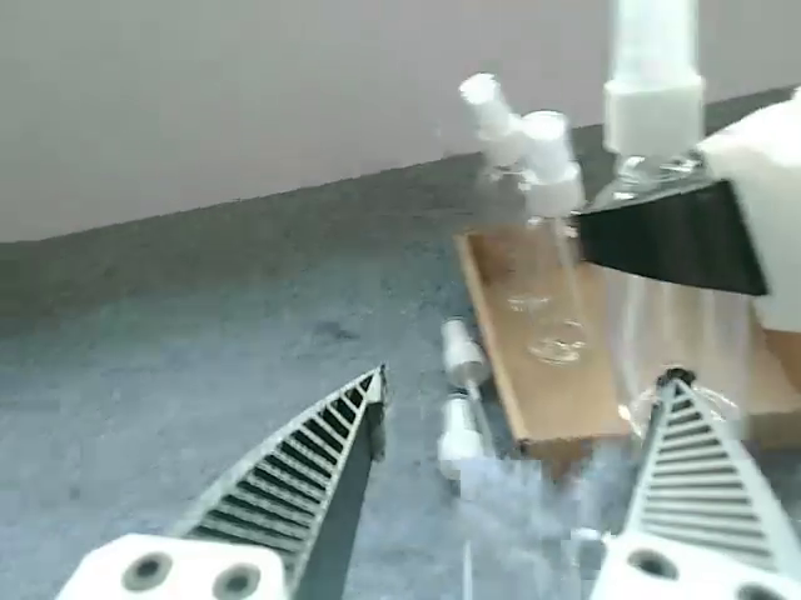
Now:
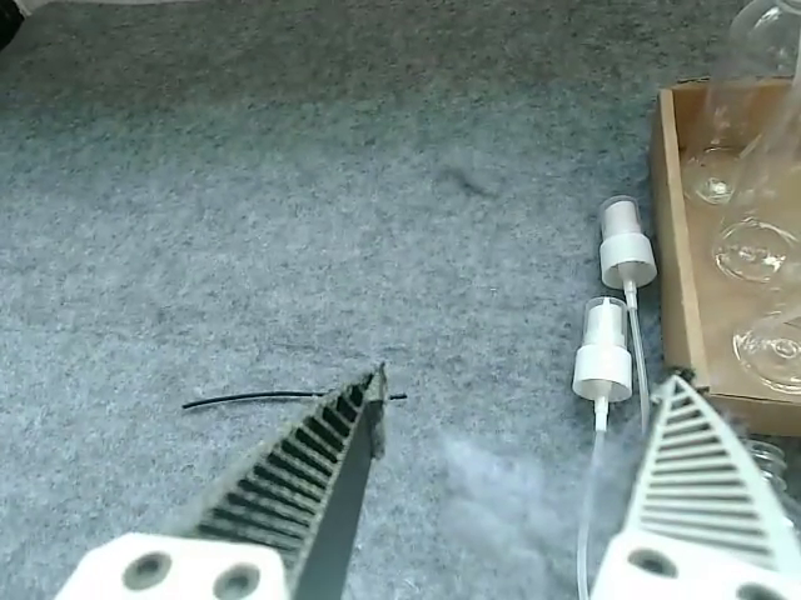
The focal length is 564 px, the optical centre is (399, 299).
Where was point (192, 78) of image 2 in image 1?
[95, 290]
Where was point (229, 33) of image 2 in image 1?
[127, 249]
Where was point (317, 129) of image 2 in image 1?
[210, 312]
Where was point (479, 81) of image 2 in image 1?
[333, 254]
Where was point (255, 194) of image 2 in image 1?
[159, 374]
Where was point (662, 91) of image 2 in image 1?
[458, 238]
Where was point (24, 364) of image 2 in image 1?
out of view
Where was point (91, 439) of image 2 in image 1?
out of view
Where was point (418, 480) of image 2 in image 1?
hidden
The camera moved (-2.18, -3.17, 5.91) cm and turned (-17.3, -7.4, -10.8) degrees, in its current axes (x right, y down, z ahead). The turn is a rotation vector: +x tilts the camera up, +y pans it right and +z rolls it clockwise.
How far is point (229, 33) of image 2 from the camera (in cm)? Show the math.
Same point in image 1: (127, 249)
Lens distortion: small
Corrected for the turn = (127, 249) rotated by (17.3, 7.4, 10.8) degrees = (223, 28)
Disparity in x = 223 - 229 = -6 px, too small to triangulate
Depth ≈ 42.2 cm
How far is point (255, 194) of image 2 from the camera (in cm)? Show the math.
Same point in image 1: (159, 374)
Lens distortion: small
Corrected for the turn = (159, 374) rotated by (17.3, 7.4, 10.8) degrees = (244, 165)
Disparity in y = 165 - 194 = -29 px
Pixels from centre = 165 - 299 = -134 px
Depth = (focal length · move down - pixels from centre · move ahead) / disparity = (564 · (-3.17) - (-134) · 5.91) / (-29) = (-1787.88 - (-791.94)) / (-29) = -995.94 / (-29) = 34.3 cm
